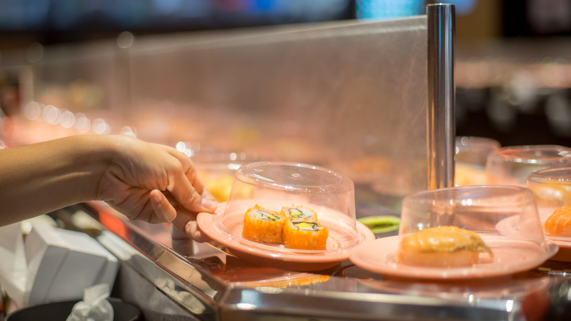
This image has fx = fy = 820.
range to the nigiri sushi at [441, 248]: 23 in
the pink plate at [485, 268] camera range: 22 in
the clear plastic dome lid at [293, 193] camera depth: 27 in
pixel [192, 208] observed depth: 29 in
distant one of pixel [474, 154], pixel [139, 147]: pixel [474, 154]
